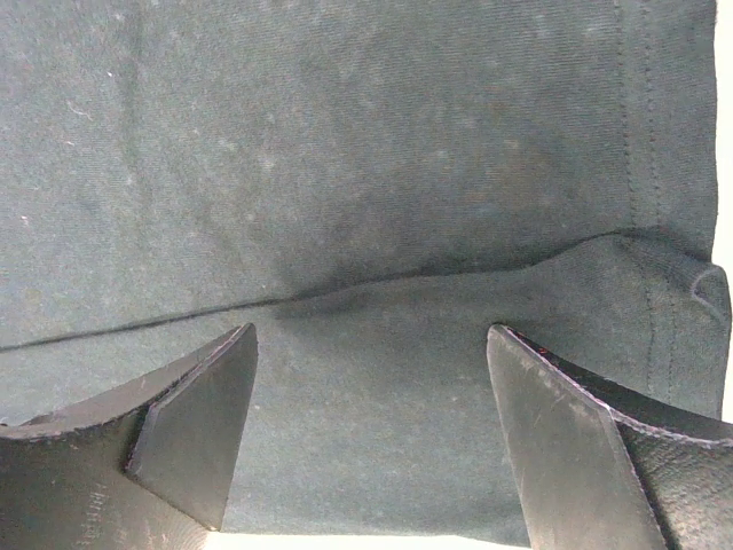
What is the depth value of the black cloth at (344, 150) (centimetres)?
approx. 13.2 cm
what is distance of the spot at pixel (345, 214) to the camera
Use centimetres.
approx. 13.9 cm
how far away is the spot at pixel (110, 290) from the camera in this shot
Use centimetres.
approx. 18.0 cm
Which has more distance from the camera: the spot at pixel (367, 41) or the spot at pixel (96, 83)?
the spot at pixel (96, 83)
